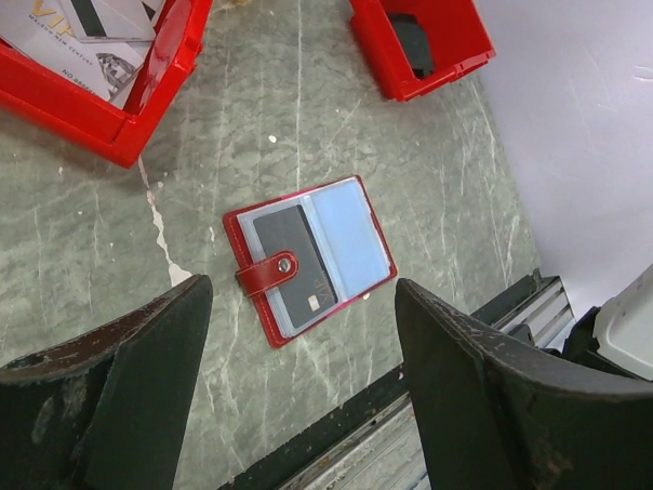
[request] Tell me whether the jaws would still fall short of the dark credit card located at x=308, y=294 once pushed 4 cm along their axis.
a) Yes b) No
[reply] a
